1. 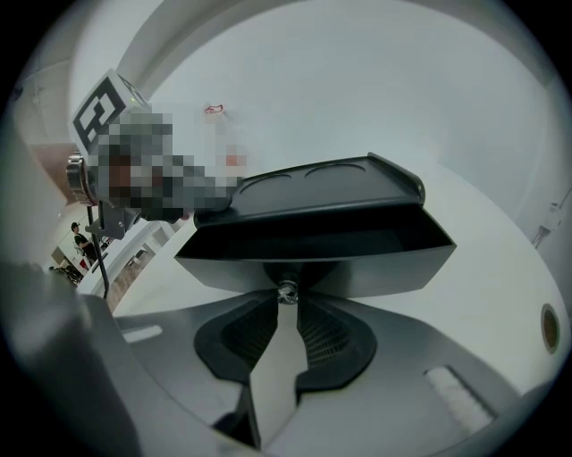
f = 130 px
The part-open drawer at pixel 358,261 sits 8.6 cm from the camera.
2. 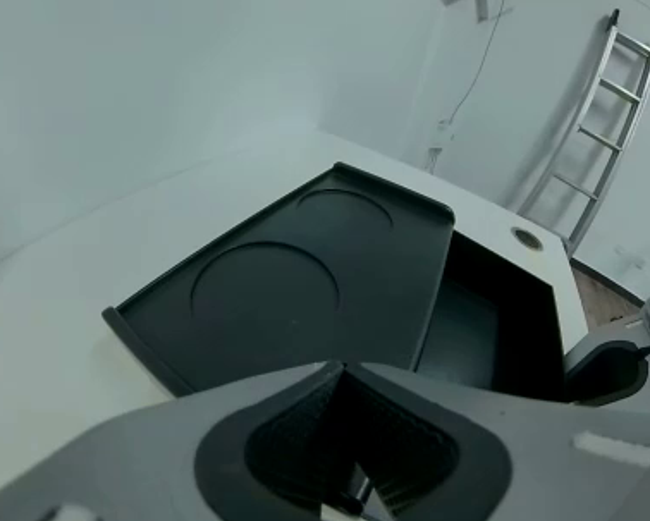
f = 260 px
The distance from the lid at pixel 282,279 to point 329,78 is 55.3 cm.
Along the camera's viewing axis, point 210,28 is 24.4 cm out.
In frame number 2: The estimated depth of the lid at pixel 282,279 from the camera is 14.9 cm.
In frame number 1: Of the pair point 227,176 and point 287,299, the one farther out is point 227,176.
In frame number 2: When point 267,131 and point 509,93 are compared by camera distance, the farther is point 509,93.
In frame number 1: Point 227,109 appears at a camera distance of 33.0 cm.
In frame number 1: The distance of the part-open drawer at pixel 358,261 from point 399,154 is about 45.2 cm.
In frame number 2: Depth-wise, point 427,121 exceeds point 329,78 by 92.6 cm.
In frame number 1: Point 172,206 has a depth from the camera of 9.8 cm.
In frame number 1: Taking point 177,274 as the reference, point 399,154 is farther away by 12.9 cm.
